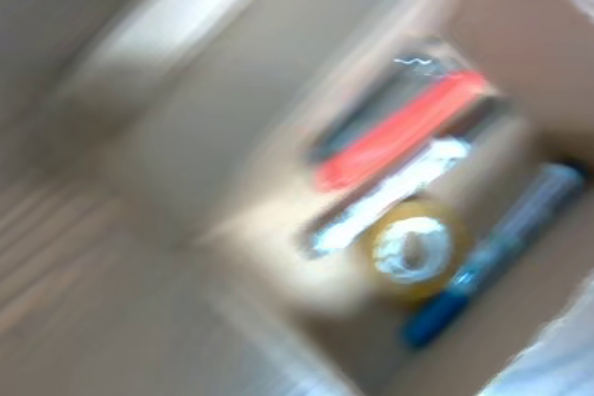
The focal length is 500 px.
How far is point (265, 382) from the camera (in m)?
0.310
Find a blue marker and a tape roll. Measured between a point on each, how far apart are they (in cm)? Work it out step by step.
Blue marker: at (559, 184), depth ≈ 28.3 cm
Tape roll: at (419, 239), depth ≈ 29.1 cm
Gap in the image plane ≈ 8.4 cm
Depth gap = 29.1 - 28.3 = 0.8 cm
Total distance = √(gap in the image plane² + depth gap²) = √(8.4² + 0.8²) = 8.4 cm
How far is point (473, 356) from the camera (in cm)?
22.8
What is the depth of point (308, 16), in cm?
30.8
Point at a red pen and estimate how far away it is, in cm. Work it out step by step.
Pixel: (408, 128)
Edges: (323, 189), (481, 76)
Span in the image = √((481 - 323)² + (189 - 76)²) = 194 px
Physical span ≈ 11.1 cm
Distance = focal length × physical span / span in the image = 500 × 11.1 / 194 = 28.6 cm
